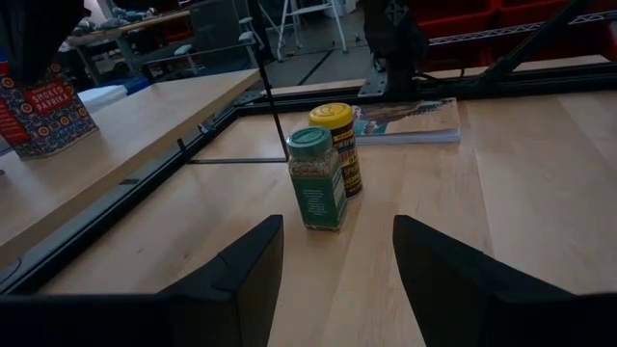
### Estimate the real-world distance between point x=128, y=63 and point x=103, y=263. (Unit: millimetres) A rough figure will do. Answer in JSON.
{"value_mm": 3355}

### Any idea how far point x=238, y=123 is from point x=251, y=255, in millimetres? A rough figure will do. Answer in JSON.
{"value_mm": 651}

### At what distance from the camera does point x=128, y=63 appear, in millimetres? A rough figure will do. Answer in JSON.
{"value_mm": 3076}

